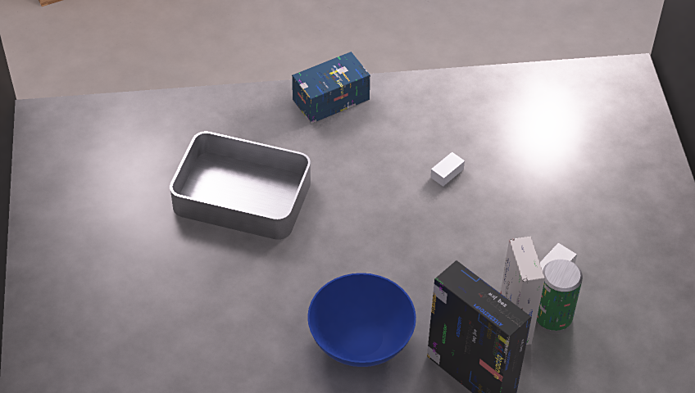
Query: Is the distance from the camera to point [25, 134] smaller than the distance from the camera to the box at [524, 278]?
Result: no
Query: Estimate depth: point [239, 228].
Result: 2.47 meters
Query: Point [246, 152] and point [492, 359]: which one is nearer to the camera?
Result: point [492, 359]
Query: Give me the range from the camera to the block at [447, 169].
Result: 2.54 meters
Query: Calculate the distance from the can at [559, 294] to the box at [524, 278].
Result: 0.11 meters
